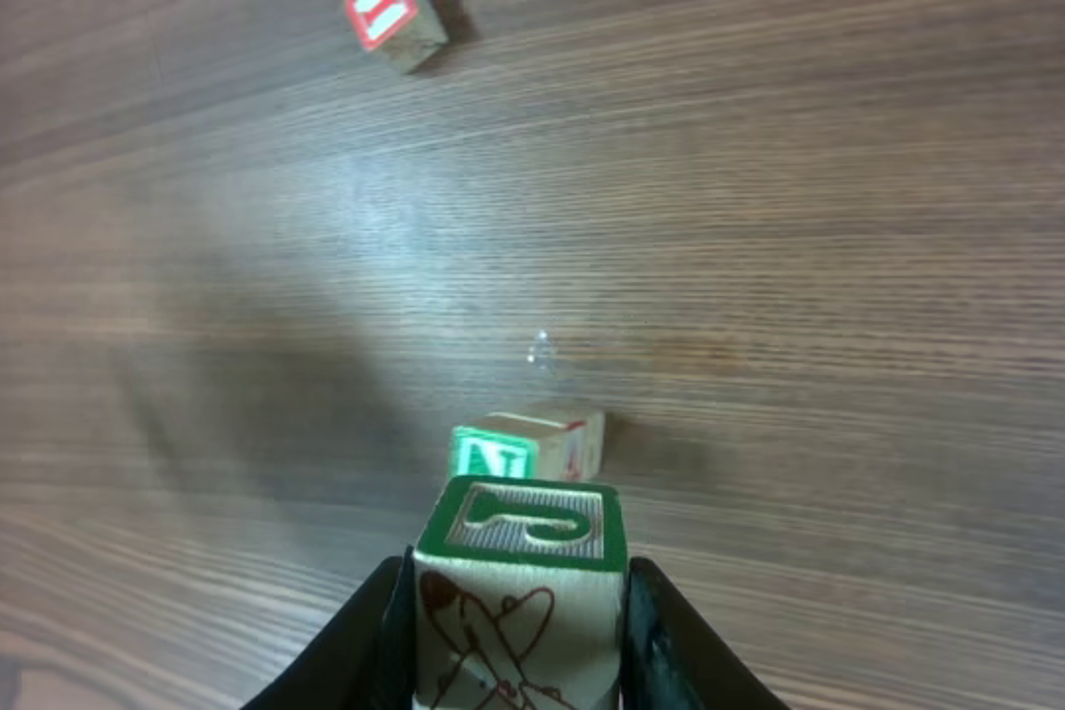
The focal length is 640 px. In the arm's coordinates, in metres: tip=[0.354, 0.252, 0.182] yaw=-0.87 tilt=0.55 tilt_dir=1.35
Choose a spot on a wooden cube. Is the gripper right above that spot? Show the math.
Wooden cube: at (519, 559)
Spot straight below the gripper: (519, 588)
Error right in the image ≈ 0.003 m
Error up in the image ≈ 0.007 m
Image right, in the arm's axes = (cos(yaw), sin(yaw)) = (cos(-0.87), sin(-0.87)) = (0.645, -0.764)
Image up, in the arm's axes = (-sin(yaw), cos(yaw)) = (0.764, 0.645)
Move = error right × image right + error up × image up = 0.003 × (0.645, -0.764) + 0.007 × (0.764, 0.645) = (0.007, 0.002) m
Target = tip + move = (0.354, 0.252) + (0.007, 0.002) = (0.361, 0.254) m
Distance to move = √(0.007² + 0.002²) = 0.007 m
Lined up (within 0.02 m)? 0.007 < 0.02, so yes
